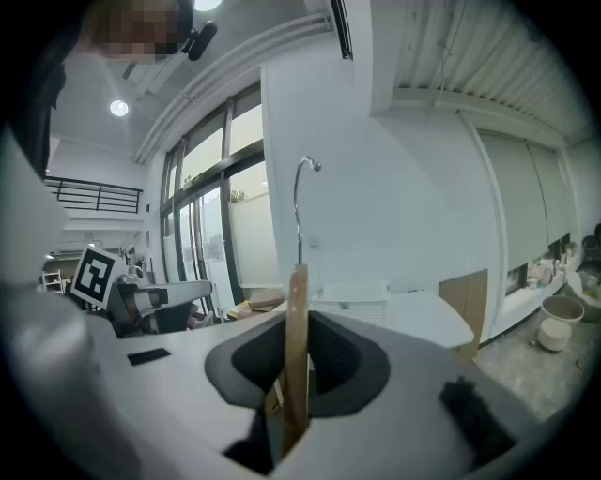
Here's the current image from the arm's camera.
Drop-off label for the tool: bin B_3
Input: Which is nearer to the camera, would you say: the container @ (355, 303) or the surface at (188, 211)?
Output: container @ (355, 303)
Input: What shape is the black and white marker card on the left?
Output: Square
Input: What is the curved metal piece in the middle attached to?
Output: The top of a wooden handle
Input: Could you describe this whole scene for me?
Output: This is a wide fisheye view of a bright indoor room with white walls, tall dark-framed windows and a railing on an upper level. A wooden-handled tool with a curved metal end stands upright in the middle, close to the camera. Part of a person shows at the upper left, and assorted items sit around the room.
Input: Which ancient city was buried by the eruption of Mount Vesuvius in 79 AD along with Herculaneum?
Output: Pompeii was buried by that eruption along with Herculaneum.
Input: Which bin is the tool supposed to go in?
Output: The tool is supposed to go in bin B_3.
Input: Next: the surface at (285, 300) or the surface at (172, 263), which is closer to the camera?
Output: surface at (285, 300)
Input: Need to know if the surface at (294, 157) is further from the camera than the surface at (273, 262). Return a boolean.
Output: false
